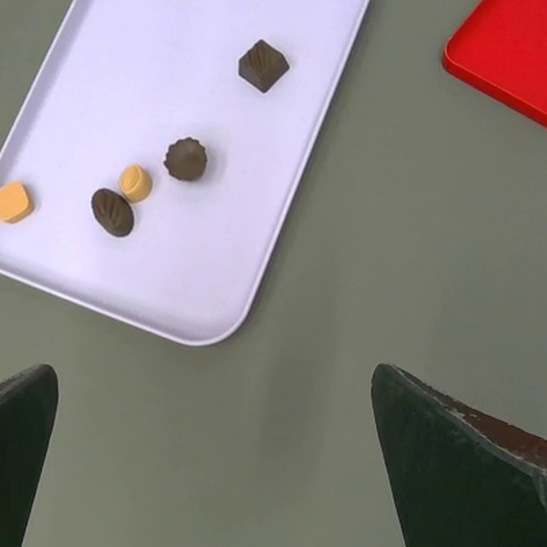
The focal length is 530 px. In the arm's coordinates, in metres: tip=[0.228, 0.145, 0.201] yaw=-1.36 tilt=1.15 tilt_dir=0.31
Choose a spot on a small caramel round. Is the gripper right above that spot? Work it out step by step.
Small caramel round: at (137, 184)
Spot straight below the gripper: (278, 416)
Offset right in the image ~ -0.091 m
Offset up in the image ~ 0.156 m
Image right, in the arm's axes = (cos(yaw), sin(yaw)) = (cos(-1.36), sin(-1.36)) = (0.209, -0.978)
Image up, in the arm's axes = (-sin(yaw), cos(yaw)) = (0.978, 0.209)
Move = offset right * image right + offset up * image up = -0.091 * (0.209, -0.978) + 0.156 * (0.978, 0.209) = (0.134, 0.122) m
New position = tip + move = (0.228, 0.145) + (0.134, 0.122) = (0.362, 0.267) m
Length of the move = sqrt(0.134**2 + 0.122**2) = 0.181 m
Lined up (within 0.02 m)? 0.181 >= 0.02, so no
